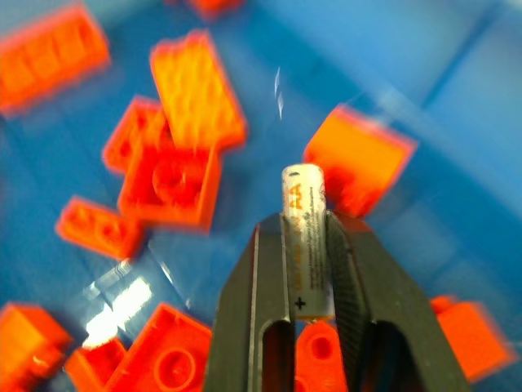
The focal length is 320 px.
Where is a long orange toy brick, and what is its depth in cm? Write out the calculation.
Location: (91, 226)
Edge pixels: (61, 214), (138, 245)
Apparent size = sqrt((138 - 61)^2 + (245 - 214)^2) = 83 px
Real size ≈ 3.7 cm
Distance from the camera = focal length * real size / apparent size = 320 * 3.7 / 83 = 14.3 cm
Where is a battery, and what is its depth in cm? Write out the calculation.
Location: (303, 181)
Edge pixels: (301, 164), (312, 318)
Apparent size = sqrt((312 - 301)^2 + (318 - 164)^2) = 154 px
Real size ≈ 4.7 cm
Distance from the camera = focal length * real size / apparent size = 320 * 4.7 / 154 = 9.8 cm
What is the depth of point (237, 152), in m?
0.153
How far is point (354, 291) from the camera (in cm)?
6.6
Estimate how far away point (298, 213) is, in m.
0.098
